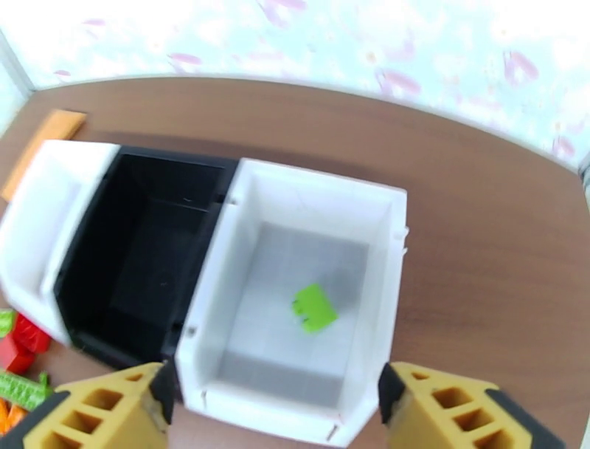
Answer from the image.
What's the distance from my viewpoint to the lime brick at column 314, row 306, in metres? About 0.211 metres.
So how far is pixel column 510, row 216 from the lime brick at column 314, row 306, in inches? Approximately 10.0 inches.
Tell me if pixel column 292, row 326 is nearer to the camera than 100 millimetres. No
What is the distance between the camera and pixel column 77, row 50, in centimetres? Estimated at 38.7 centimetres.
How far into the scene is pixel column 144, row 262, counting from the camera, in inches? Maybe 10.6 inches.
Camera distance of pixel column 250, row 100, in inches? Depth: 14.1 inches.
